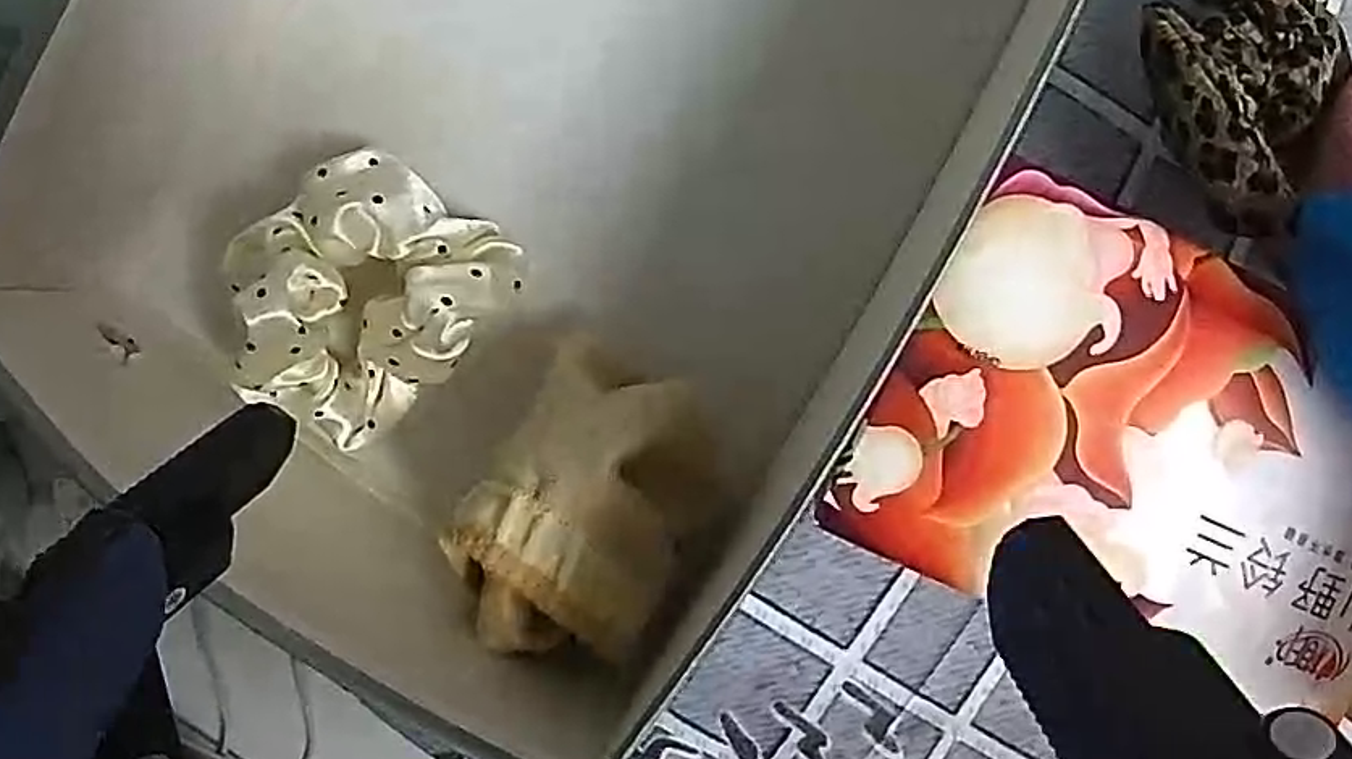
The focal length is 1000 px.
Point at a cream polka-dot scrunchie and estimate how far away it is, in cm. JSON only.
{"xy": [369, 318], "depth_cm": 25.1}
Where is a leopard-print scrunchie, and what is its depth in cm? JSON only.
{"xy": [1241, 68], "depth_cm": 20.0}
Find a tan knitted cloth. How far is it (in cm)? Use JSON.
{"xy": [579, 520], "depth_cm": 21.6}
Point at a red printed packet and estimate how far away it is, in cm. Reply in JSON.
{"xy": [1128, 423], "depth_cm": 18.1}
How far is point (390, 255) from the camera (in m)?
0.252
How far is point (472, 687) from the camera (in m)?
0.199
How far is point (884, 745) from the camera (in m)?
0.243
